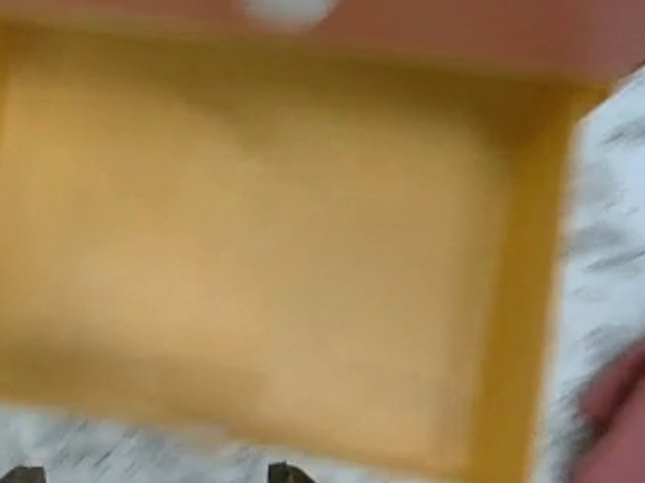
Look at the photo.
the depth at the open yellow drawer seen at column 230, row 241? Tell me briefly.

About 0.320 m.

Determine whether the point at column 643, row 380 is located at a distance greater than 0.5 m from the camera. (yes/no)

no

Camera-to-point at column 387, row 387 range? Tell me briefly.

Somewhere near 0.317 m.

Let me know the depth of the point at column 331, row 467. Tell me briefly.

Somewhere near 0.311 m.

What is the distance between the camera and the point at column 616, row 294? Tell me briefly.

That's 0.336 m.

